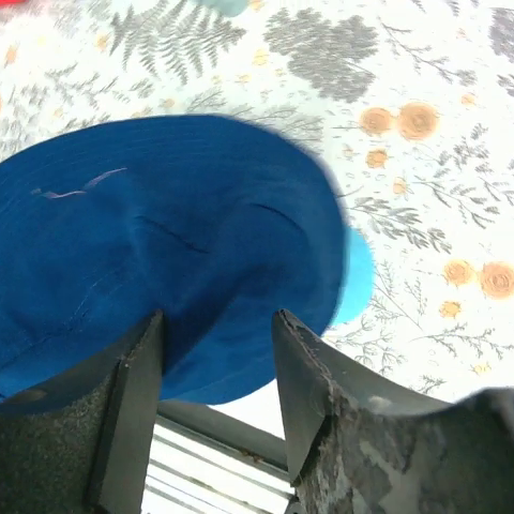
**If the dark blue hat were slid right in the camera's view with the gripper held still, would the two get closer?**
yes

**Which direction, left or right as seen in the image, should the teal brim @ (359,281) be nudged to get it closer to the dark blue hat?**
left

